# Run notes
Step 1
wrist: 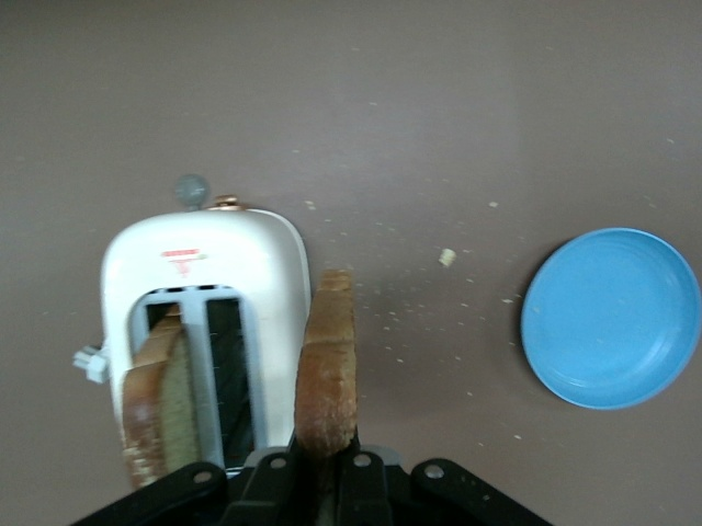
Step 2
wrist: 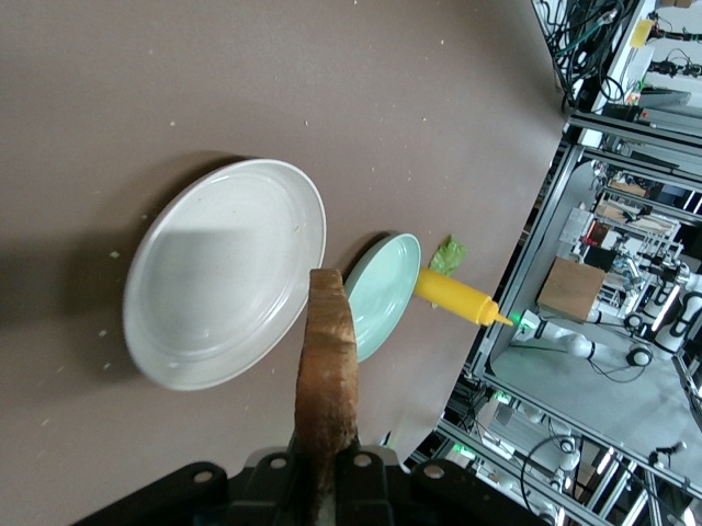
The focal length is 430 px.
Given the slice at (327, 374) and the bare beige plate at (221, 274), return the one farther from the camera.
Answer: bare beige plate
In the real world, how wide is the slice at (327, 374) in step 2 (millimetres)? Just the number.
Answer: 18
